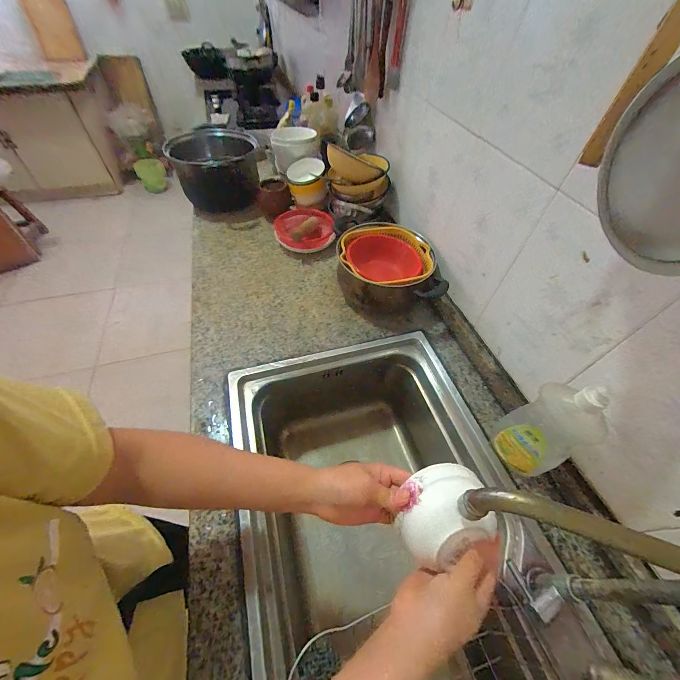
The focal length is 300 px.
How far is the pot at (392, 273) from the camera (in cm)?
74.3
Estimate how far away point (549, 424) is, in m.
0.429
